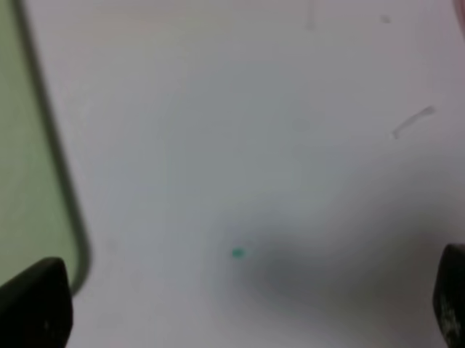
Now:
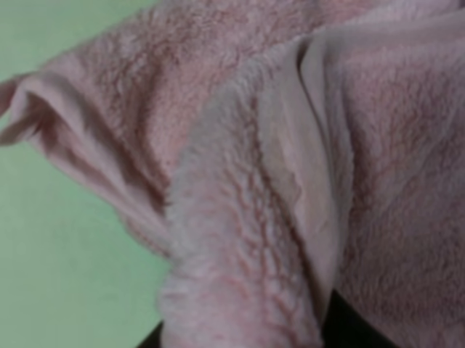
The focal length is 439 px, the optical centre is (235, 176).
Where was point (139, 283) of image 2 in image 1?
out of view
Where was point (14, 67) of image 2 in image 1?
out of view
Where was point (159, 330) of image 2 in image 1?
on the gripper
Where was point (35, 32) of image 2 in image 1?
out of view
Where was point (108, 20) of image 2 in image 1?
out of view
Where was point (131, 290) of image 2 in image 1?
out of view
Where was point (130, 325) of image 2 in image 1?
out of view
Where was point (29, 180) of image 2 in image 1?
out of view
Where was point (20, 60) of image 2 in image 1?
out of view
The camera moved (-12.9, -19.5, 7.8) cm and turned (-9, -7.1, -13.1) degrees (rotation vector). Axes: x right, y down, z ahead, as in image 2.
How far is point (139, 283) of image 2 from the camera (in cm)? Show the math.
Match in image 1: out of view, so can't triangulate
Depth by eye ≈ 21.5 cm
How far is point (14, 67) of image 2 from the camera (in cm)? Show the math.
Match in image 1: out of view, so can't triangulate
Depth by eye ≈ 20.2 cm
